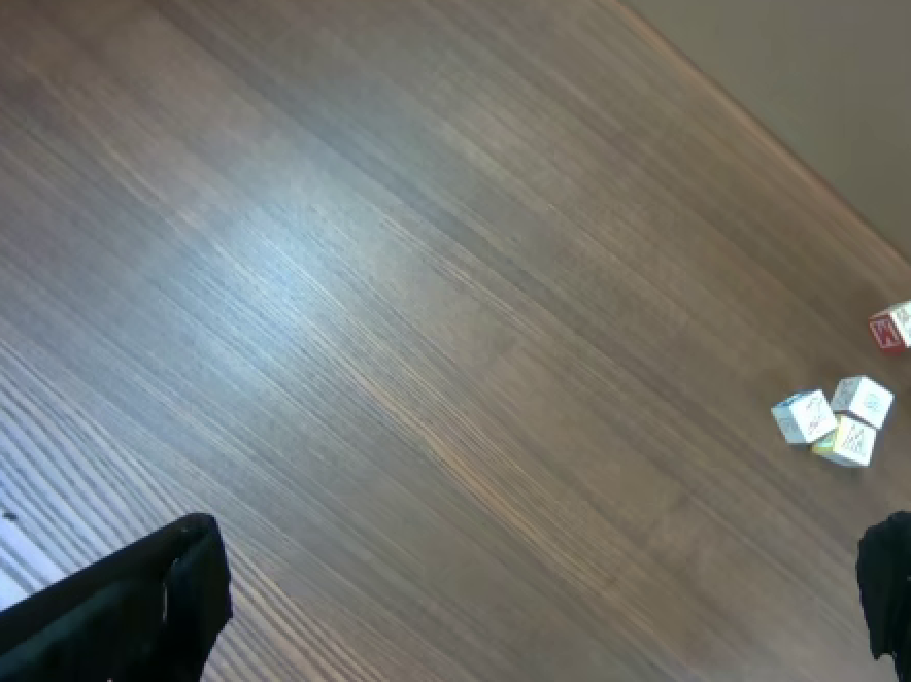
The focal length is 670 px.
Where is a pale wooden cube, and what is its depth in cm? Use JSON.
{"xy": [864, 400], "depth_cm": 50.1}
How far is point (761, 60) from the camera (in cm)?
53.6
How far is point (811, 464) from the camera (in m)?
0.51
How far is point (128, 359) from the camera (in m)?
0.43
